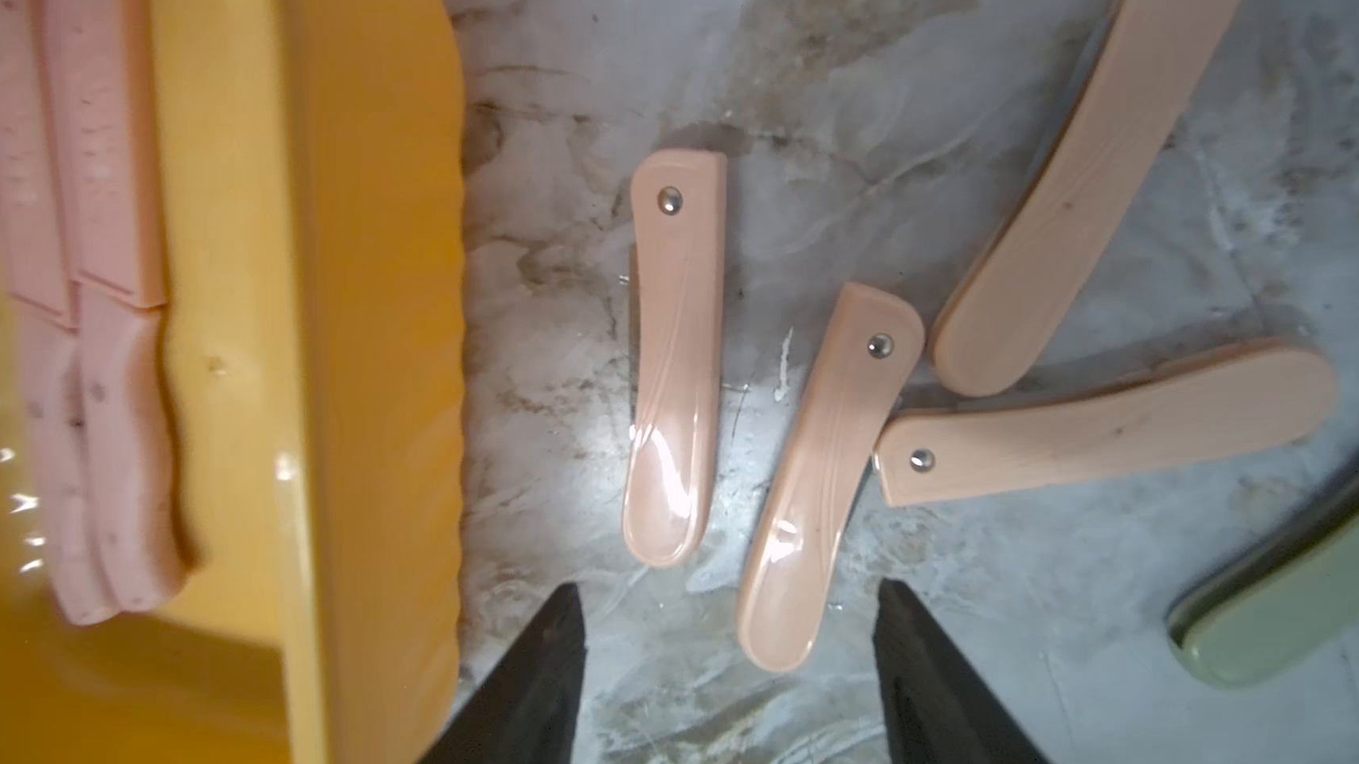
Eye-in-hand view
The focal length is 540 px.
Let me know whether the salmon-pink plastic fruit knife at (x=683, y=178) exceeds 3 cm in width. No.
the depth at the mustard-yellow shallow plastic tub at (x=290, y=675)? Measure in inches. Close to 3.2 in.
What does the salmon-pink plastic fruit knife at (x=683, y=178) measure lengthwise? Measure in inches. It comes to about 3.9 in.
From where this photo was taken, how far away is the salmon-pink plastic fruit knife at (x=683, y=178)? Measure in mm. About 119 mm from the camera.
